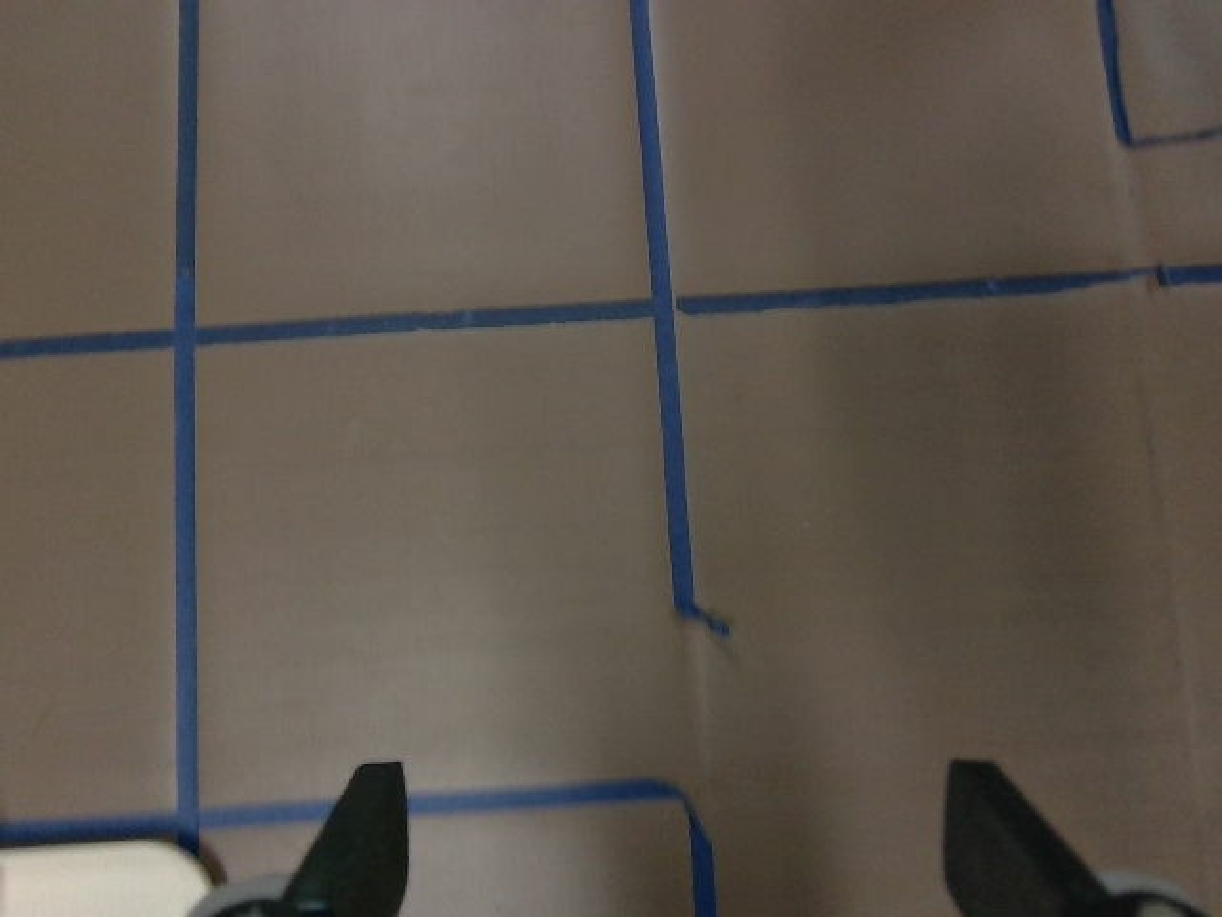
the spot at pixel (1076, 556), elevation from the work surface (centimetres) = 0.0
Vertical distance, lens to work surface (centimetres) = 43.4
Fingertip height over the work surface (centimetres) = 26.8
